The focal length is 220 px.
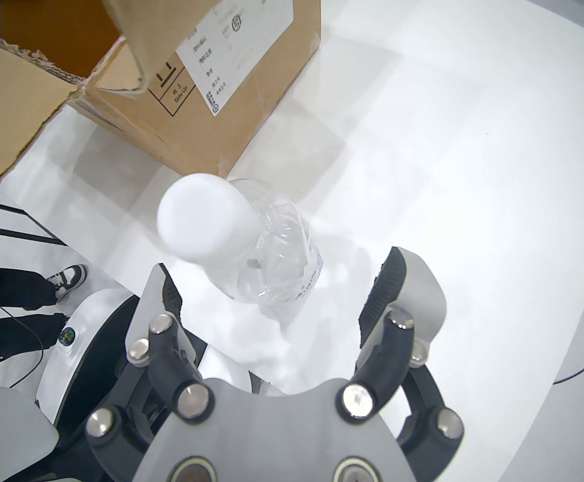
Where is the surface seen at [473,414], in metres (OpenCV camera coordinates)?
(0.179, 0.163, 0.198)

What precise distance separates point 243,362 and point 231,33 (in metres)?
0.309

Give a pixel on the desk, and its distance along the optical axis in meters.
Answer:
(434, 160), 0.240 meters

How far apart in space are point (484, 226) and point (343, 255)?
150 millimetres

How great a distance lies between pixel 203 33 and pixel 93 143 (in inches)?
11.70

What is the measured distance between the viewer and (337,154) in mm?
263

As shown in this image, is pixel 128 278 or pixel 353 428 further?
pixel 128 278

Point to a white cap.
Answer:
(205,224)

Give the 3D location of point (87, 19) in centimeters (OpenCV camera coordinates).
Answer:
(-27.9, -31.6, 26.9)

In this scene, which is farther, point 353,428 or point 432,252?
point 432,252

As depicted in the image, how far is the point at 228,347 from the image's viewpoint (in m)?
0.250

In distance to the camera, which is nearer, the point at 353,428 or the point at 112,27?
the point at 353,428

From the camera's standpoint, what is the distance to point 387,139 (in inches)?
10.01

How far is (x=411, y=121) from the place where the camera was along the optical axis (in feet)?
0.827

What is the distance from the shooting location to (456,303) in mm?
216

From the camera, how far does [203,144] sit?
0.213m

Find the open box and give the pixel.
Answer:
(219, 81)

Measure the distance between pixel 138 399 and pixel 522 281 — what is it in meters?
0.316

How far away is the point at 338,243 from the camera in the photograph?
9.68 inches

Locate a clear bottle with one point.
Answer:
[268,269]

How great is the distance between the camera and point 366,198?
0.814 ft
